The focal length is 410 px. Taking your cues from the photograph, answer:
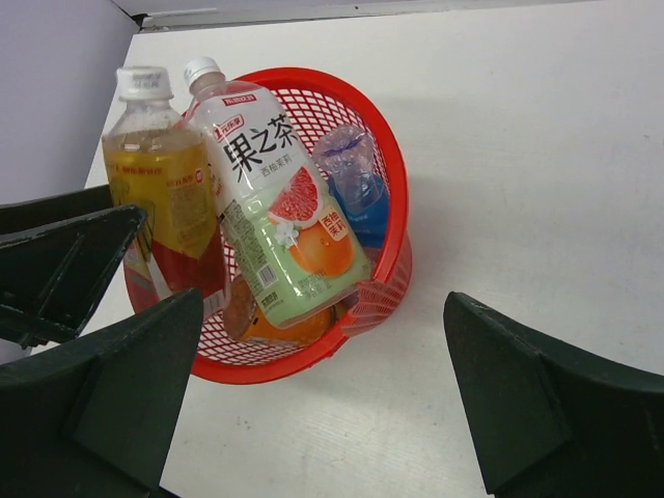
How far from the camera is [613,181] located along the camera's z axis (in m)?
0.417

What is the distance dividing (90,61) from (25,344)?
719mm

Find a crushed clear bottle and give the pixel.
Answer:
(358, 182)

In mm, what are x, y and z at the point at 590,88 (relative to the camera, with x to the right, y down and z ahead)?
(287, -175, 444)

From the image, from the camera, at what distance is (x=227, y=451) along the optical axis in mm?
517

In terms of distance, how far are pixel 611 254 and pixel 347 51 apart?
422 millimetres

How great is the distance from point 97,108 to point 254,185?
26.31 inches

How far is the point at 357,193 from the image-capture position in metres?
0.307

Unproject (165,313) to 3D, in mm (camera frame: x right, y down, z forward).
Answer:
(-47, 19, 115)

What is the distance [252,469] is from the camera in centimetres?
50.0

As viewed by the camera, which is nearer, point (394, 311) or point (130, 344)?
point (130, 344)

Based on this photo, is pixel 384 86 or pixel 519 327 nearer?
pixel 519 327

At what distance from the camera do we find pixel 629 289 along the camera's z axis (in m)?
0.393

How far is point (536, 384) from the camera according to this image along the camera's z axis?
8.3 centimetres

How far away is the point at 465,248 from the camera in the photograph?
0.460m

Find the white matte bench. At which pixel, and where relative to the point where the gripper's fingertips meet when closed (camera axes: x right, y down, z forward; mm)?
(538, 156), offset (235, -121, 302)

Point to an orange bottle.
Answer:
(287, 333)

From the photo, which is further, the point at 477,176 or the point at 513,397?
the point at 477,176

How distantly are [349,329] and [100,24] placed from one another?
31.50 inches

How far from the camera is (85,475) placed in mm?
78
